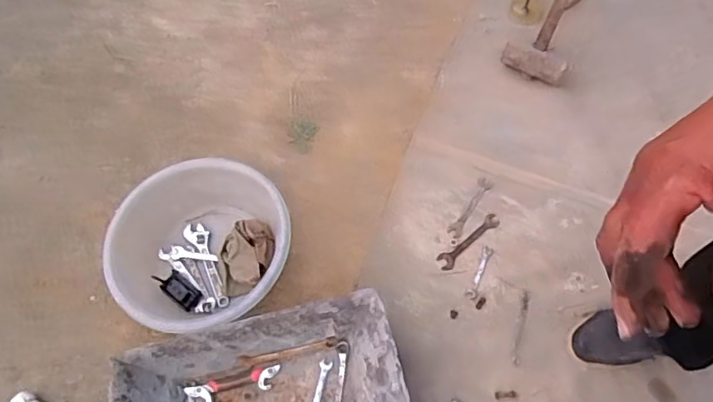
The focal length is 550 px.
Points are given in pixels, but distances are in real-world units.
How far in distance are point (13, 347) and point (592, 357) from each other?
3.523ft

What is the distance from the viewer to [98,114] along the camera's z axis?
1.30 m

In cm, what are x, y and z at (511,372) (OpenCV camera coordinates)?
(28.2, 31.2, 100.0)

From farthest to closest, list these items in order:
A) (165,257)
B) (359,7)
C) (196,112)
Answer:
(359,7) → (196,112) → (165,257)

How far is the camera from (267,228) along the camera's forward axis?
110.3 cm

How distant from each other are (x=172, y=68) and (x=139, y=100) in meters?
0.12

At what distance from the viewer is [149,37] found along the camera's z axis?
4.693 ft

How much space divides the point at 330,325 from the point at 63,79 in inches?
37.06

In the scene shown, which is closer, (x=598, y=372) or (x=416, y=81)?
(x=598, y=372)

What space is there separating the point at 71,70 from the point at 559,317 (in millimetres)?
1277

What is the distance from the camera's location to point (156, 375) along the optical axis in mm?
984

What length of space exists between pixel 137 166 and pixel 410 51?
0.70 meters

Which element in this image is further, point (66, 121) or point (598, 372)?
point (66, 121)

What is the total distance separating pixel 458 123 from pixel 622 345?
559 mm

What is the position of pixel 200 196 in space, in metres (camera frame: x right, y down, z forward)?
(-0.322, -0.010, 1.144)

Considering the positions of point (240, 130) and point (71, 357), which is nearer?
point (71, 357)

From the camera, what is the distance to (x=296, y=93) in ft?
4.28

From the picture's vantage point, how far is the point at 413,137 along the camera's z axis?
4.026ft

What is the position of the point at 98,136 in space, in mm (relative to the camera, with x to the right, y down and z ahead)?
(-595, -150, 1277)

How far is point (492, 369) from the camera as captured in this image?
100.5 cm

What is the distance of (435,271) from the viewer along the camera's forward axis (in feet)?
3.61

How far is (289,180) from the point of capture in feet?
3.96

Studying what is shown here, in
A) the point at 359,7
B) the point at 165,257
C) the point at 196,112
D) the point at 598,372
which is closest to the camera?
the point at 598,372
